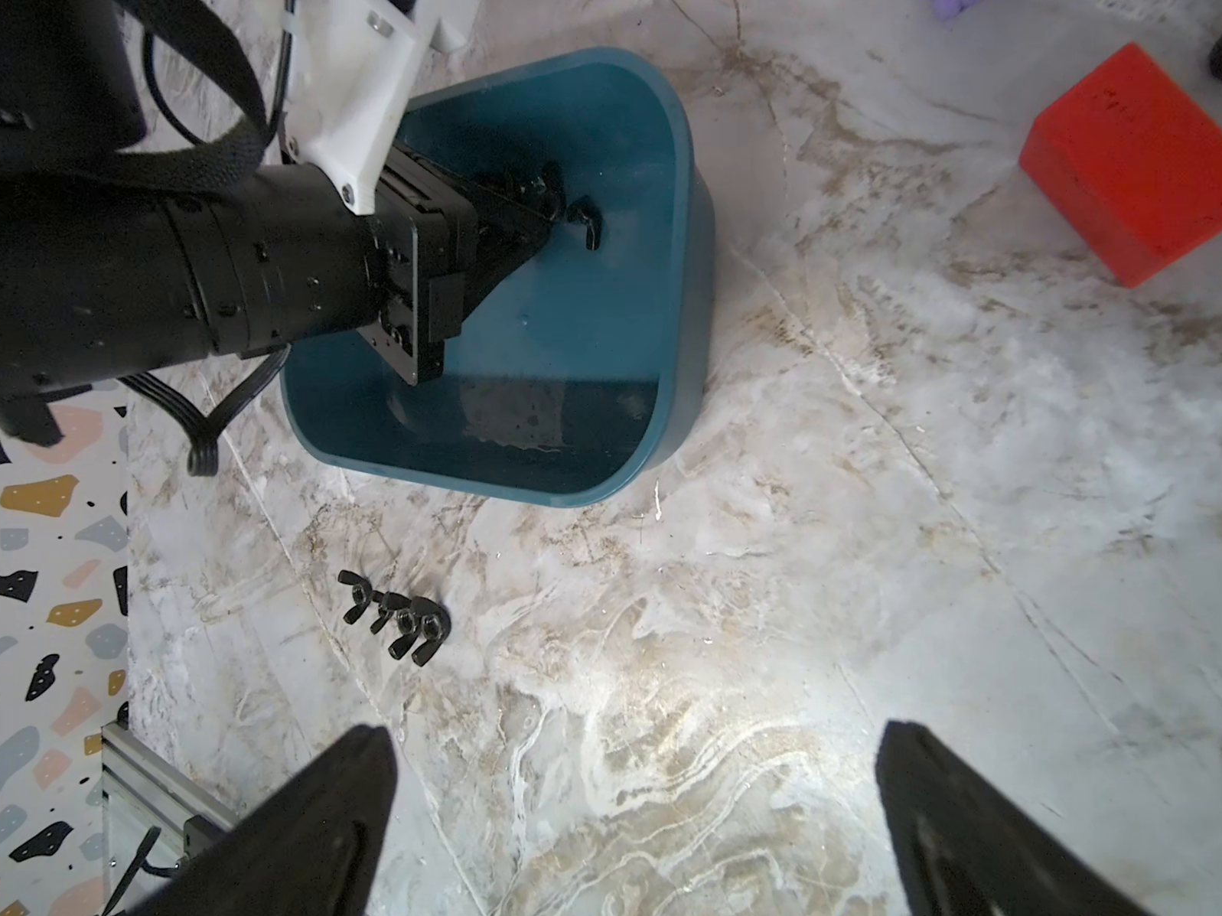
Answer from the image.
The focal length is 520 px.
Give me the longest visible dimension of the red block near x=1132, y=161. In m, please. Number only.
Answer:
0.056
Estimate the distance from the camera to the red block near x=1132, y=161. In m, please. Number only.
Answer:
0.149
